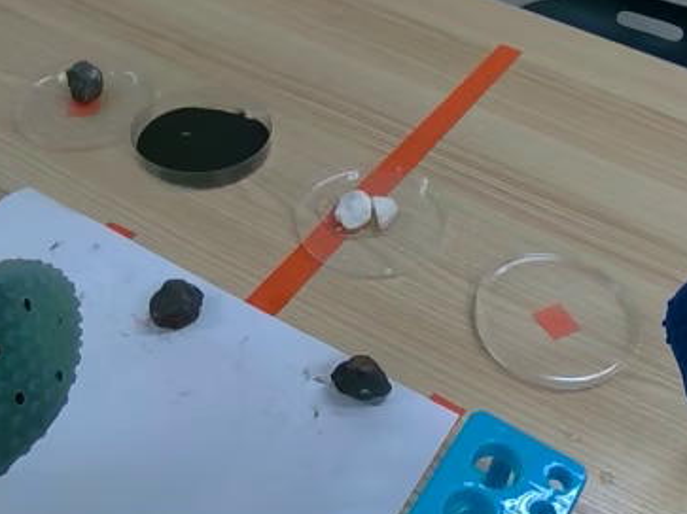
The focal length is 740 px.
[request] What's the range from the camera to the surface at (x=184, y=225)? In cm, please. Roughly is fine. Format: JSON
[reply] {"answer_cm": 46}
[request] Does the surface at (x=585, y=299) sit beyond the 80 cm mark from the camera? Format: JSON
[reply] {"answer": false}
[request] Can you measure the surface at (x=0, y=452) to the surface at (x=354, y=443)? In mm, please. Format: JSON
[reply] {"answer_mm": 266}
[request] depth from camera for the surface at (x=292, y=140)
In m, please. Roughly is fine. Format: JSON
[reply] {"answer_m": 0.51}
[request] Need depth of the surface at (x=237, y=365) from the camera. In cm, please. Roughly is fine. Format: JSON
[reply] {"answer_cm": 39}
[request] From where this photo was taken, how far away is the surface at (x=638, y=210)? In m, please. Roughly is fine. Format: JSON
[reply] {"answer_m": 0.46}
